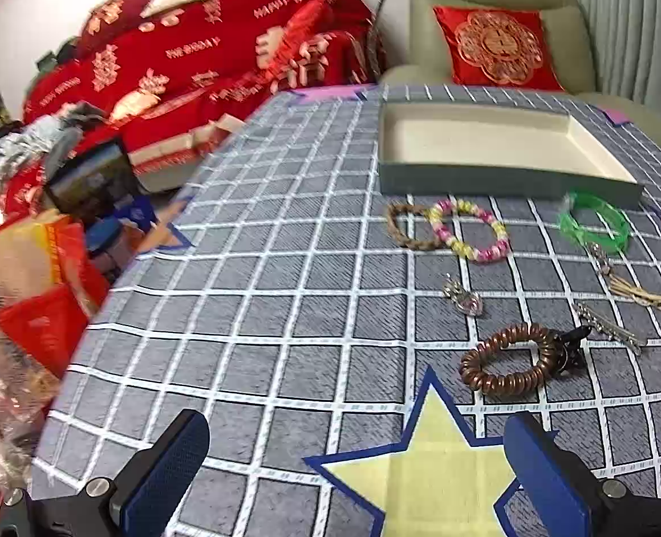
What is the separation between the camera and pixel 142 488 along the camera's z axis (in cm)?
6.2

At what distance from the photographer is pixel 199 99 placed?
1159 mm

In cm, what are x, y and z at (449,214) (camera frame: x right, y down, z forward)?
(10.3, -5.0, 29.6)

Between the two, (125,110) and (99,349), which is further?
(125,110)

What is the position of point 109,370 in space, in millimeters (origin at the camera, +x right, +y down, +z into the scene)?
(-151, 63, 197)

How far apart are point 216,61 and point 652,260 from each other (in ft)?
6.035

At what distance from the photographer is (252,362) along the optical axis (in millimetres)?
197

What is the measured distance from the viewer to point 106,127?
1.373m

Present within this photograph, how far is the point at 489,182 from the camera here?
11.67 inches

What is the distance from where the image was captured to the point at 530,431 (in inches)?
3.11

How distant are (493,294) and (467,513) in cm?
14.8

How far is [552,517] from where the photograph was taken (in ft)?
0.184

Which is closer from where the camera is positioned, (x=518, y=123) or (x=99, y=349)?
(x=99, y=349)

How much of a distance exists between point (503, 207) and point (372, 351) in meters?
0.205

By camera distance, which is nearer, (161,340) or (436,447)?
(436,447)

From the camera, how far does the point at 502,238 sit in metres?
0.263

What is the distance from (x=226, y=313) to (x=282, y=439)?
0.101 metres
